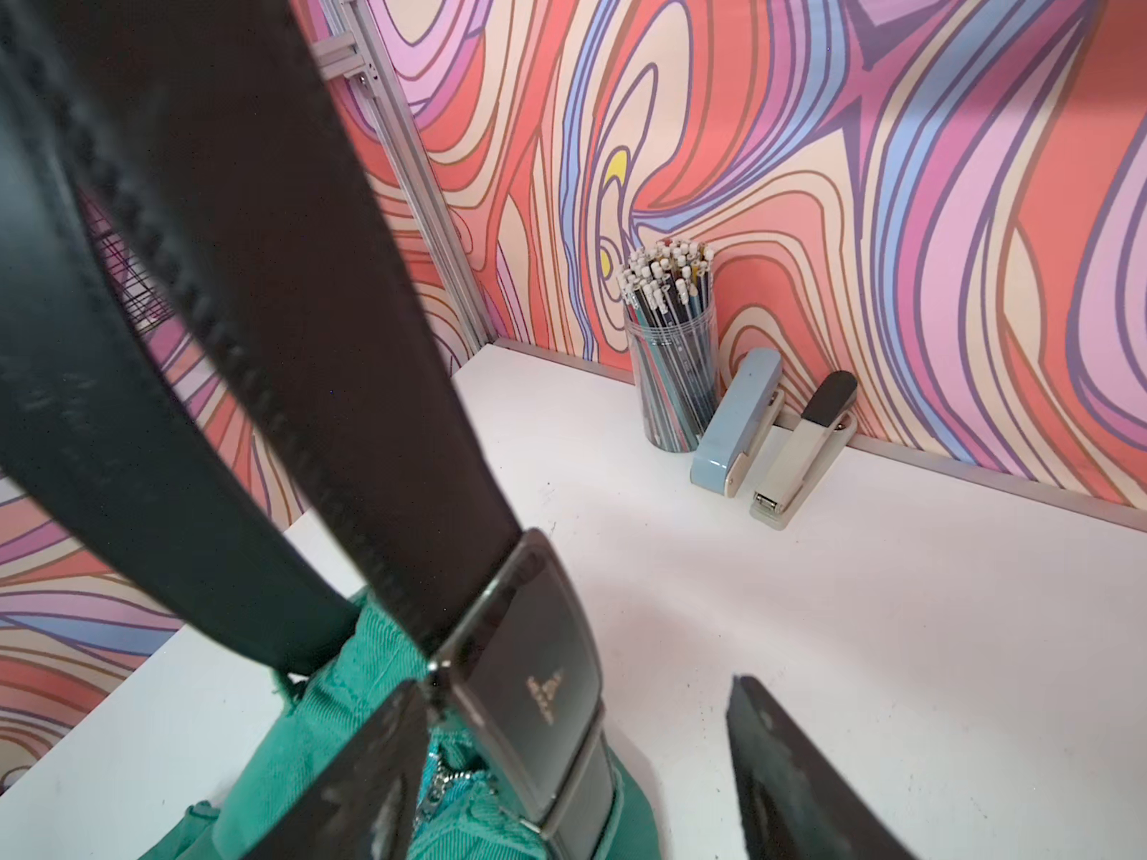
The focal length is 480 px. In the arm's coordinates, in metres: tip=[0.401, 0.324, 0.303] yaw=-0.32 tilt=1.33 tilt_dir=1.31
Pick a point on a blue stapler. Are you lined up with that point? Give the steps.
Blue stapler: at (750, 404)
Going straight down, the gripper lands: below the image
Error right in the image ≈ 0.115 m
Error up in the image ≈ 0.330 m
Image right, in the arm's axes = (cos(yaw), sin(yaw)) = (cos(-0.32), sin(-0.32)) = (0.949, -0.315)
Image up, in the arm's axes = (-sin(yaw), cos(yaw)) = (0.315, 0.949)
Move = error right × image right + error up × image up = 0.115 × (0.949, -0.315) + 0.330 × (0.315, 0.949) = (0.213, 0.277) m
Target = tip + move = (0.401, 0.324) + (0.213, 0.277) = (0.614, 0.601) m
Distance to move = √(0.213² + 0.277²) = 0.349 m
Lined up (within 0.02 m)? 0.349 ≥ 0.02, so no
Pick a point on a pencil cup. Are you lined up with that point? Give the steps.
Pencil cup: at (674, 350)
Going straight down, the gripper lands: below the image
Error right in the image ≈ 0.048 m
Error up in the image ≈ 0.337 m
Image right, in the arm's axes = (cos(yaw), sin(yaw)) = (cos(-0.32), sin(-0.32)) = (0.949, -0.315)
Image up, in the arm's axes = (-sin(yaw), cos(yaw)) = (0.315, 0.949)
Move = error right × image right + error up × image up = 0.048 × (0.949, -0.315) + 0.337 × (0.315, 0.949) = (0.152, 0.305) m
Target = tip + move = (0.401, 0.324) + (0.152, 0.305) = (0.553, 0.629) m
Distance to move = √(0.152² + 0.305²) = 0.341 m
Lined up (within 0.02 m)? 0.341 ≥ 0.02, so no
